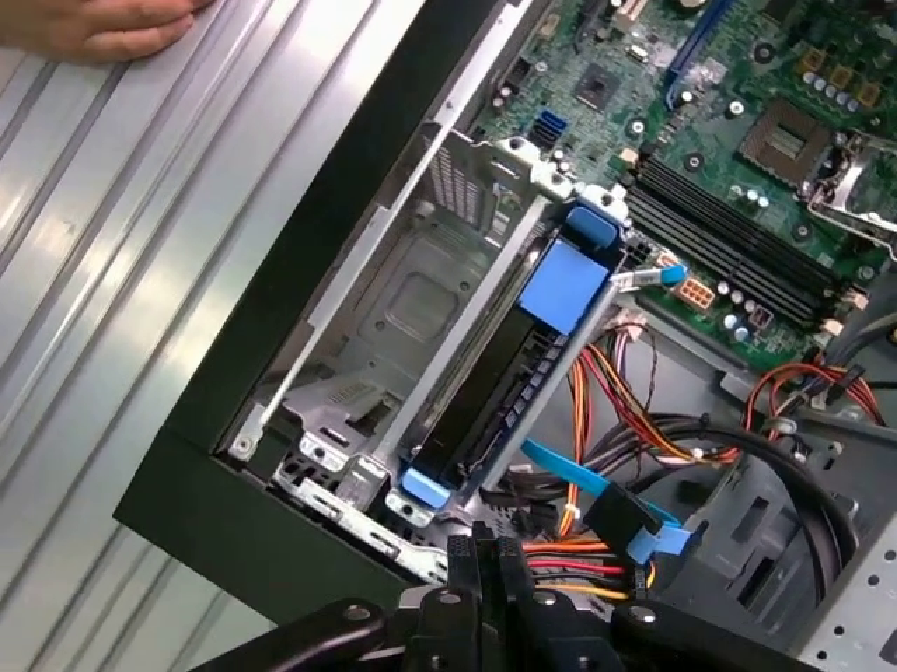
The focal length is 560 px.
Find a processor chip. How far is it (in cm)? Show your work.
Pixel: (786, 143)
Endpoints: (756, 123), (818, 162)
Apparent size = √((818 − 756)² + (162 − 123)²) = 73 px
True size ≈ 4.2 cm
Distance from the camera = focal length × true size / apparent size = 560 × 4.2 / 73 = 32.2 cm
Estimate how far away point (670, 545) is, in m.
0.156
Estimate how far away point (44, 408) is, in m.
0.356
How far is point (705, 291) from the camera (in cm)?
31.1
